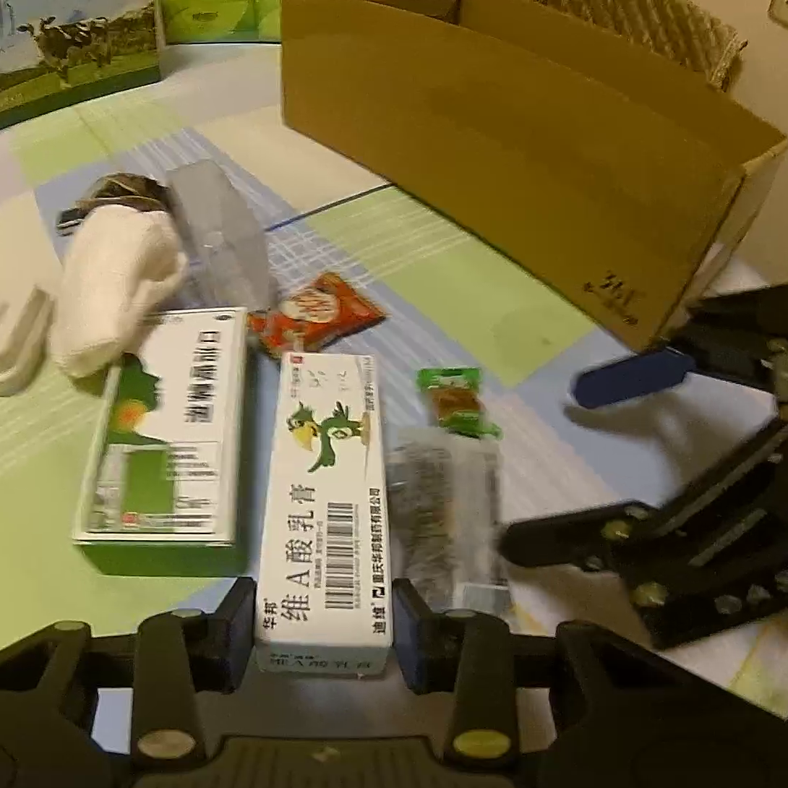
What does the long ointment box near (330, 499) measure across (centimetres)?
3.7 cm.
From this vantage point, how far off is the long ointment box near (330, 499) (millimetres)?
162 mm.
